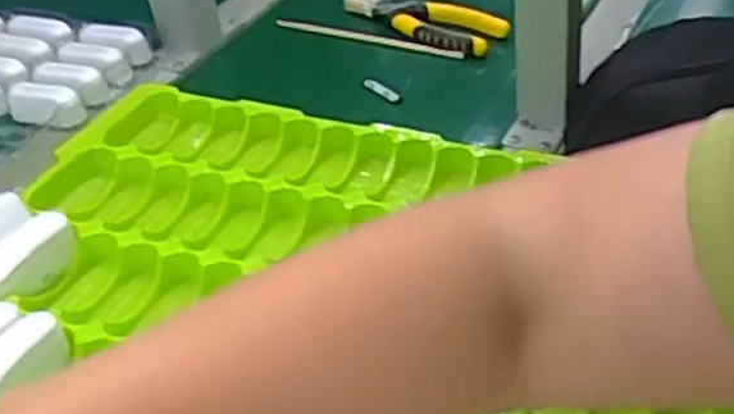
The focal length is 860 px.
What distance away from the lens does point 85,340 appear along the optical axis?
51.3 centimetres

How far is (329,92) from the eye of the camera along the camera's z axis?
76.1 centimetres

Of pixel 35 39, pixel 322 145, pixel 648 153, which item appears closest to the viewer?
pixel 648 153

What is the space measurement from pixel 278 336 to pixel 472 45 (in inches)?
18.50

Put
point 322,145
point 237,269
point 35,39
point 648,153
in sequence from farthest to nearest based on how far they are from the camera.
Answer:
point 35,39 > point 322,145 > point 237,269 > point 648,153

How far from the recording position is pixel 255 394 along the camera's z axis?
322 millimetres

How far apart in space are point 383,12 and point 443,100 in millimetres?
110

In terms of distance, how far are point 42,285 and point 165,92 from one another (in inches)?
7.45

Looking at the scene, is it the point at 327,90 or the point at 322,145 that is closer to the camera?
the point at 322,145

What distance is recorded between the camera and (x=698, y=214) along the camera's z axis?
0.887ft

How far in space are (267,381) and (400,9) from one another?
519 mm

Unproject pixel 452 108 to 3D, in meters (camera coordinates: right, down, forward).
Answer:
(0.076, -0.087, 0.751)

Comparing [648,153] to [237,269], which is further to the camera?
[237,269]

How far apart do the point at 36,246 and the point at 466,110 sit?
367 millimetres

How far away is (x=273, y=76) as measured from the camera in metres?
0.772

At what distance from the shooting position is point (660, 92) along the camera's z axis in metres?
0.562

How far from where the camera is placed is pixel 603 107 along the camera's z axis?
58.0 centimetres

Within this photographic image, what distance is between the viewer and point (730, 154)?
26.7 cm

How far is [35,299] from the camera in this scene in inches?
21.60

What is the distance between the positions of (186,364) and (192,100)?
0.386 metres

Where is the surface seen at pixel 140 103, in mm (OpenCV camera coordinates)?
(-167, -78, 667)

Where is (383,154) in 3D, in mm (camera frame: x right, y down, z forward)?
(13, -39, 637)

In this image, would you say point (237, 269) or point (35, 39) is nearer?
point (237, 269)
